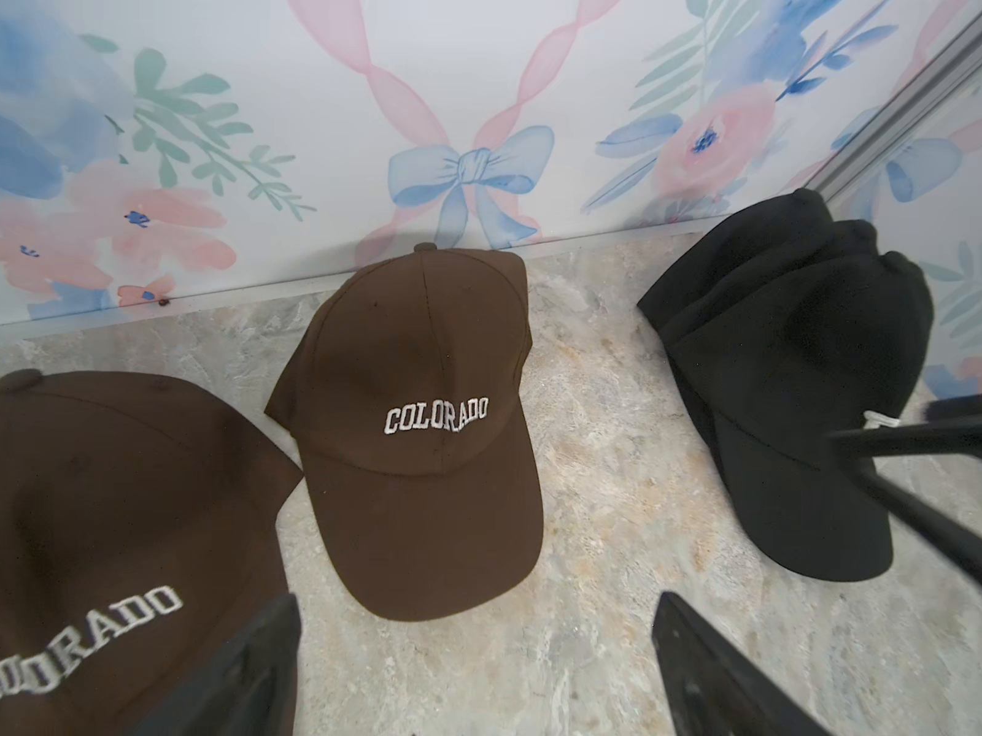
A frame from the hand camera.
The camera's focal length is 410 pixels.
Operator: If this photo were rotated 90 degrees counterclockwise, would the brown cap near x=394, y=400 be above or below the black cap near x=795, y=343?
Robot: Below
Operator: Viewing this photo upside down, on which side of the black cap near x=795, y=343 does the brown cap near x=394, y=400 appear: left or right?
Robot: Right
